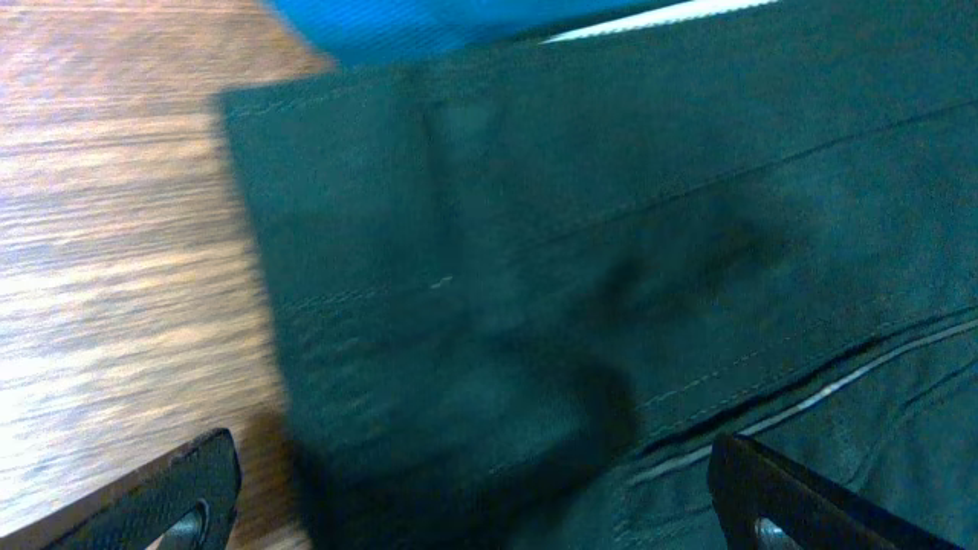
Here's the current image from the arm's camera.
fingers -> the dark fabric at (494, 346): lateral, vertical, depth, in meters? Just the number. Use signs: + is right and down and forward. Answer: 0.00, 0.00, 0.03
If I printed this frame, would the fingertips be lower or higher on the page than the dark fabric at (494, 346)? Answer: lower
